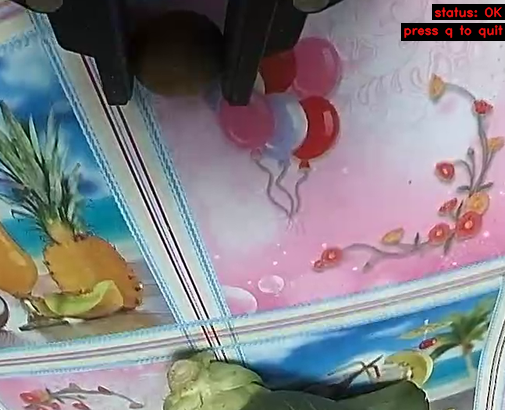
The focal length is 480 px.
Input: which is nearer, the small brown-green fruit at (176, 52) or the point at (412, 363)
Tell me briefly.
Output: the small brown-green fruit at (176, 52)
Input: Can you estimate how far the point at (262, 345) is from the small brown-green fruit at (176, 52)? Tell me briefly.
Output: Just about 13.4 cm.
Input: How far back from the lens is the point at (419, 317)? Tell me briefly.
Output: Around 19.4 cm.
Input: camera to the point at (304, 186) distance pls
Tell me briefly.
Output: Maybe 14.8 cm.
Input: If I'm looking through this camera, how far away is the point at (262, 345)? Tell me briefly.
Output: The depth is 19.7 cm.
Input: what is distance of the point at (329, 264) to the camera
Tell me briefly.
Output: 16.9 cm.
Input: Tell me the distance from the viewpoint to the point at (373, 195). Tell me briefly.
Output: Depth: 15.2 cm.
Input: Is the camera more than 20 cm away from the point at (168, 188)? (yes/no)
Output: no
